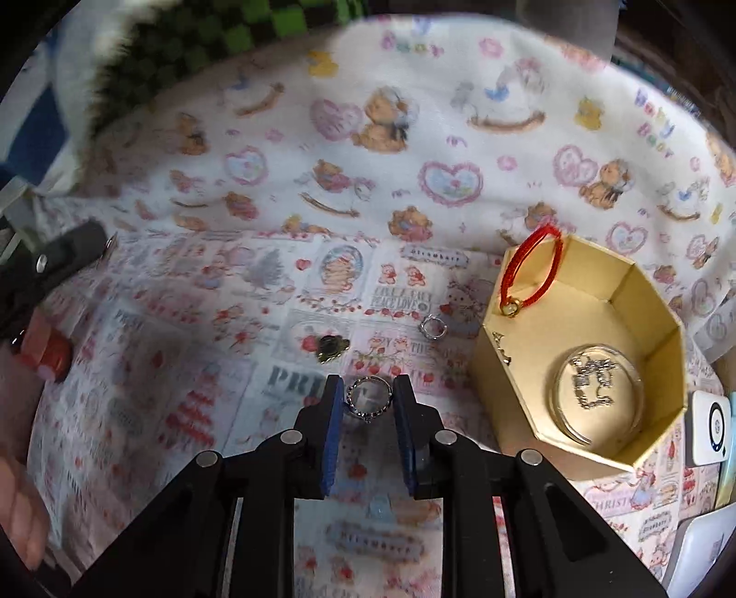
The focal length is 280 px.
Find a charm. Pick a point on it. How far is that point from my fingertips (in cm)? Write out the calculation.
Where the fingertips would meet: pixel (370, 388), depth ≈ 12.9 cm
Charm: pixel (330, 347), depth ≈ 15.1 cm
Forward = object depth − fingertip depth = 15.1 − 12.9 = 2.2 cm
Right of the fingertips ≈ -2.1 cm
Down from the fingertips ≈ -1.6 cm
Straight-line distance = √(forward² + right² + down²) = √(2.2² + (-2.1)² + (-1.6)²) = 3.4 cm
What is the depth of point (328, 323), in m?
0.159
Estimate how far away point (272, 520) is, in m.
0.047
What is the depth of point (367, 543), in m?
0.092
